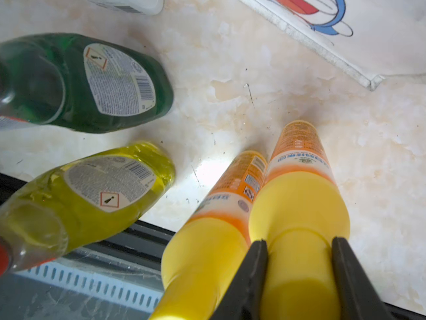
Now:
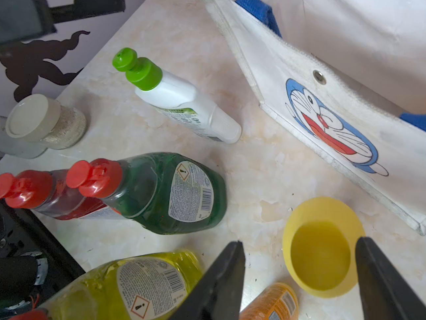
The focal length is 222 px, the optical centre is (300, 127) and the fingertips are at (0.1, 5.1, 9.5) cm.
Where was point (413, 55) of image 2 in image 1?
out of view
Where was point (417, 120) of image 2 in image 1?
out of view
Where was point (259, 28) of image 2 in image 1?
out of view
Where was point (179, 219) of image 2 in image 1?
[117, 115]
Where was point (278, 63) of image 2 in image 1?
out of view
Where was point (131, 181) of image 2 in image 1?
[15, 79]
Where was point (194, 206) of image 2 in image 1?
[132, 97]
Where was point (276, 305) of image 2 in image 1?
[249, 169]
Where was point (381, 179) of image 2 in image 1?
[342, 40]
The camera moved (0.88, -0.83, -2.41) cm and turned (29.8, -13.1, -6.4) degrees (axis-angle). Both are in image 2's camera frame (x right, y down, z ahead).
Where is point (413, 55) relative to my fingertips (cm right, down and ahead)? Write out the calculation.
Match in image 1: out of view, so can't triangulate
Depth: about 25.5 cm
Right of the camera: about 13.0 cm
Down from the camera: about -7.6 cm
Offset = (right, down, depth) - fingertips = (13.0, -7.6, 25.5) - (0.1, 5.1, 9.5) = (12.9, -12.7, 16.0) cm
Is that point where the fingertips would close? no
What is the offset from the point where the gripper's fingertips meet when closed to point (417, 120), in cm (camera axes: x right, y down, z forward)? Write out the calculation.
Match in image 1: out of view, so can't triangulate
Depth: about 12.5 cm
Right of the camera = (x - centre x) * depth / focal length = (417 - 300) * 12.5 / 222 = 6.6 cm
Down from the camera = (y - centre y) * depth / focal length = (120 - 127) * 12.5 / 222 = -0.4 cm
Offset = (right, down, depth) - fingertips = (6.6, -0.4, 12.5) - (0.1, 5.1, 9.5) = (6.5, -5.5, 3.0) cm
Is that point where the fingertips would close? no
